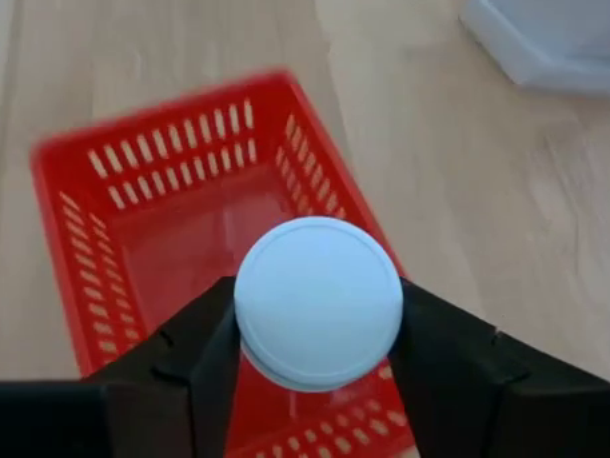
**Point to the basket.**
(139, 178)

